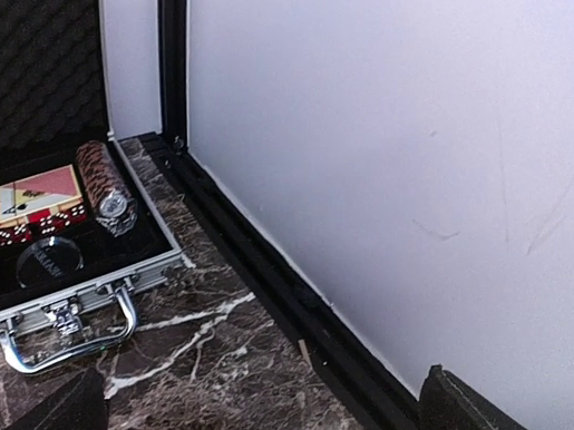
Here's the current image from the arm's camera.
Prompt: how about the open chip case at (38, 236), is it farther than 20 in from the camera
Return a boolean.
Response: False

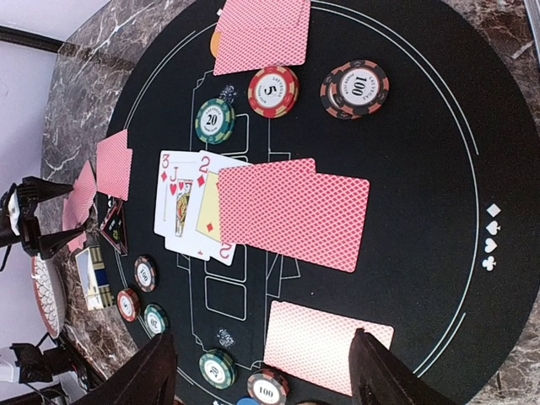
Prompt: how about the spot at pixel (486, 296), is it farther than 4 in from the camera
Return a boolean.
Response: True

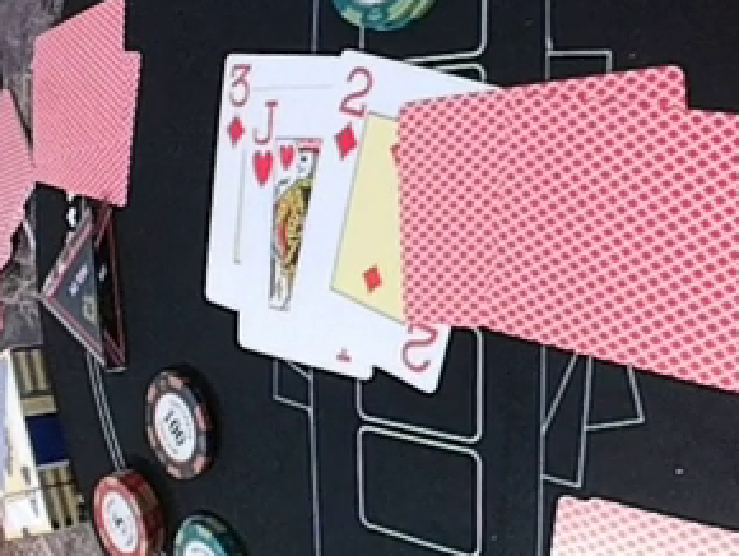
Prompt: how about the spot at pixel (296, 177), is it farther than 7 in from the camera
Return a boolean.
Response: True

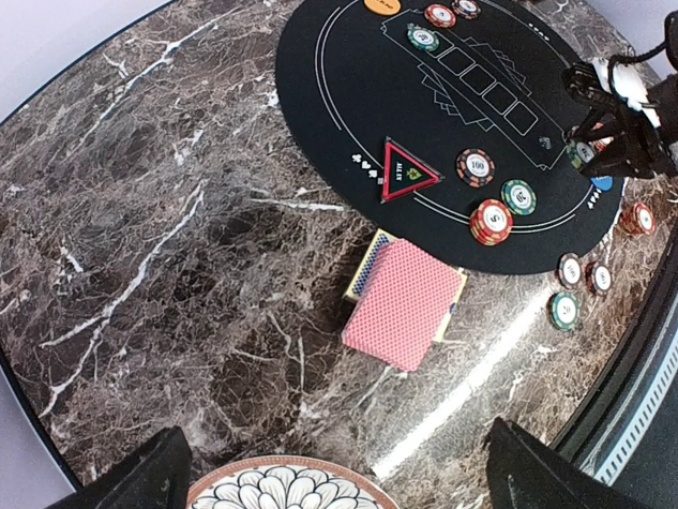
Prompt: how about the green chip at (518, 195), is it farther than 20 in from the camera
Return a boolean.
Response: False

